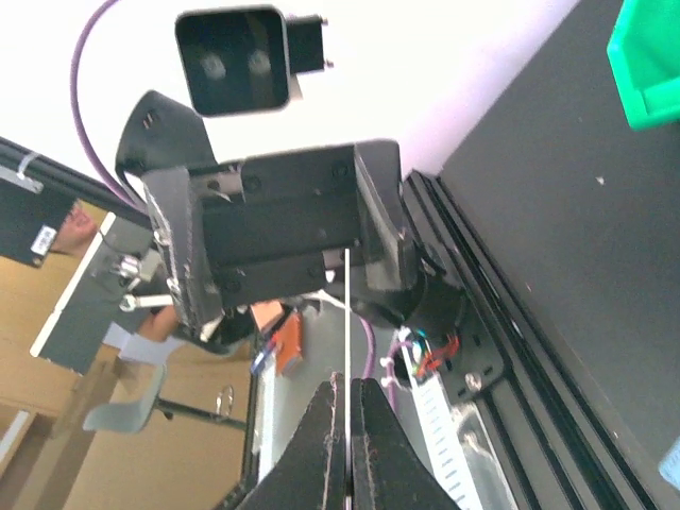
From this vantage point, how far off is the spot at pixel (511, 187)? It's roughly 47.0 centimetres from the lens.
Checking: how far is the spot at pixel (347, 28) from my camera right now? The depth is 56.8 centimetres.
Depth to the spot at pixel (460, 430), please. Maybe 38.0 centimetres.
